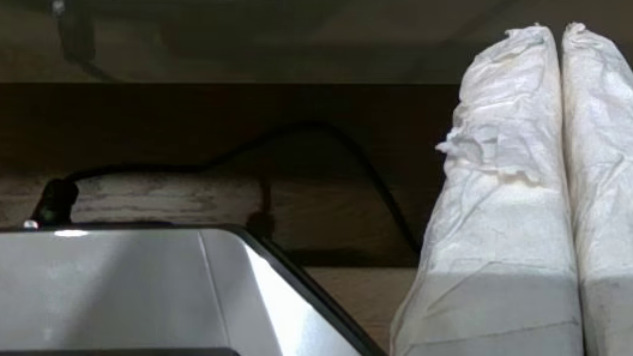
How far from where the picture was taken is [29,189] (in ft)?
3.122

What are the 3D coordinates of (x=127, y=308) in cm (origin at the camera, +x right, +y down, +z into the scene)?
(-13.5, 9.6, 63.7)

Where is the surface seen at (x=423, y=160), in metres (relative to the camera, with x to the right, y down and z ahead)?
(0.120, -0.019, 0.846)

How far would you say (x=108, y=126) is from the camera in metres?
0.938

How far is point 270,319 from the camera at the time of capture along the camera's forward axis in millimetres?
612

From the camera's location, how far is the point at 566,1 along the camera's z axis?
31.3 cm

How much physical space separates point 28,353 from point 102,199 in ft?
0.971

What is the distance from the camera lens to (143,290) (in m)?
0.635

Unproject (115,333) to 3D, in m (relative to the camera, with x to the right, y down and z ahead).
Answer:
(-0.143, 0.115, 0.638)

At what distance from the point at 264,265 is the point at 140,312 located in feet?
0.318

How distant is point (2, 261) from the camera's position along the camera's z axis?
66.9 centimetres

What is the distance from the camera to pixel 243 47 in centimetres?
41.8

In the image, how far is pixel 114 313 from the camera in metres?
0.639

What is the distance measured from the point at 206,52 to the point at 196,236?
0.748 feet

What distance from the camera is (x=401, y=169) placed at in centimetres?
84.9
